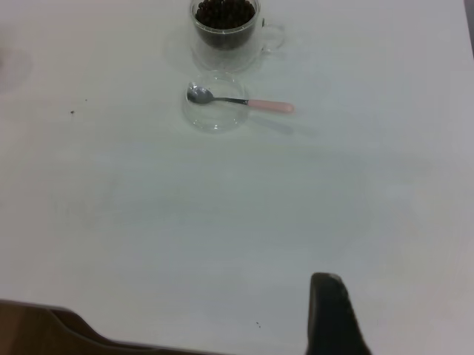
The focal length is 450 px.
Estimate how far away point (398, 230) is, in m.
0.488
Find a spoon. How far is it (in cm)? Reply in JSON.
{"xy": [200, 95], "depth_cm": 57.4}
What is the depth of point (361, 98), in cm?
57.1
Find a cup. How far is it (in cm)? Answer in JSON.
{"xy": [227, 51], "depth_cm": 57.2}
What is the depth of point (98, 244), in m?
0.489
